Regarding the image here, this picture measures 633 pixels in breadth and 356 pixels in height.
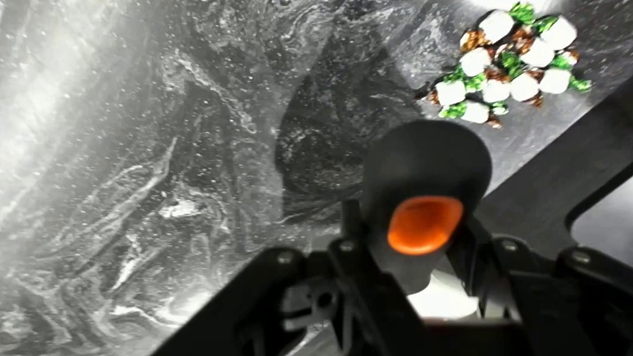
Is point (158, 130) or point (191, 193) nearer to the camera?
point (158, 130)

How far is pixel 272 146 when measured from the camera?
15.89 inches

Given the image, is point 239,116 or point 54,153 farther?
point 54,153

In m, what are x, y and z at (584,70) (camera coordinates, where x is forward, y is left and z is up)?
(0.354, -0.230, 0.093)

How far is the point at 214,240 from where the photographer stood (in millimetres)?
453

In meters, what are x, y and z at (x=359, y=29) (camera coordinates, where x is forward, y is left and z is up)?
(0.353, -0.036, 0.126)

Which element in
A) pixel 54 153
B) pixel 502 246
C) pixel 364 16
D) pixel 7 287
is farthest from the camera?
pixel 7 287

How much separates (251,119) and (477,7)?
0.22 meters

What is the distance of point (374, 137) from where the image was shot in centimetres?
39.3

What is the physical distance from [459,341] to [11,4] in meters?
0.44

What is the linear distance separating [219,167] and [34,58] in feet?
0.61

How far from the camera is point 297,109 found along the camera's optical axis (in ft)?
1.27

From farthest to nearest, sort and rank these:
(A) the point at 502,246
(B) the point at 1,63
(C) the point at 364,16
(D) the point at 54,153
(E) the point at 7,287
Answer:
(E) the point at 7,287 > (D) the point at 54,153 > (B) the point at 1,63 > (C) the point at 364,16 > (A) the point at 502,246

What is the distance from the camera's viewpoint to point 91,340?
527mm

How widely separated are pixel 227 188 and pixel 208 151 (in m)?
0.04

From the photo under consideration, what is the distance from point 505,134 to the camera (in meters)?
0.38

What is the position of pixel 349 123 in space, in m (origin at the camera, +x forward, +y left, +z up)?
(0.389, -0.031, 0.051)

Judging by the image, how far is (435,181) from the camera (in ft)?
0.44

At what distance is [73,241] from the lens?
1.522 feet

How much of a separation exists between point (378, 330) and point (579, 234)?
42.4cm

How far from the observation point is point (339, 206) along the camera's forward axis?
1.400ft

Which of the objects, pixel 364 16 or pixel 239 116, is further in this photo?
pixel 239 116

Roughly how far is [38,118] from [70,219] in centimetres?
11.2
